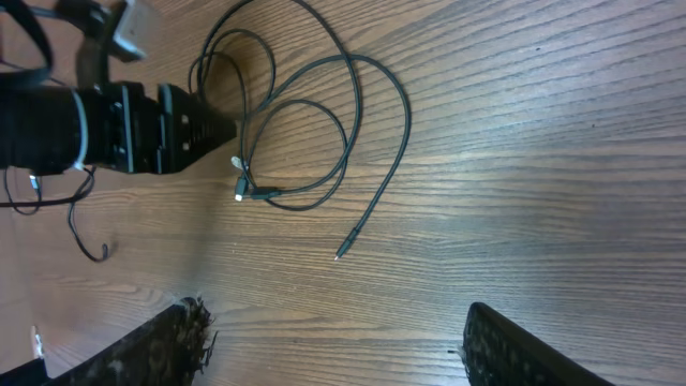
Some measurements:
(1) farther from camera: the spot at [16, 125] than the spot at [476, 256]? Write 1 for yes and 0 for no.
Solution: 0
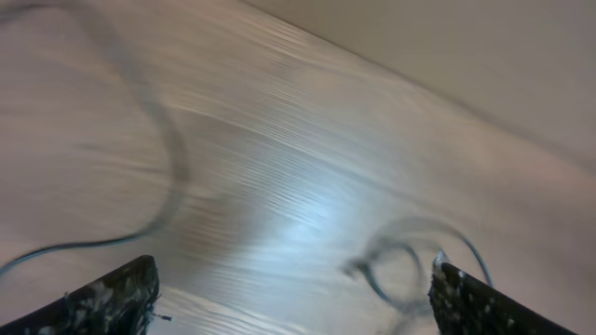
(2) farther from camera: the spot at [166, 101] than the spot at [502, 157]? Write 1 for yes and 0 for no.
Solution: 0
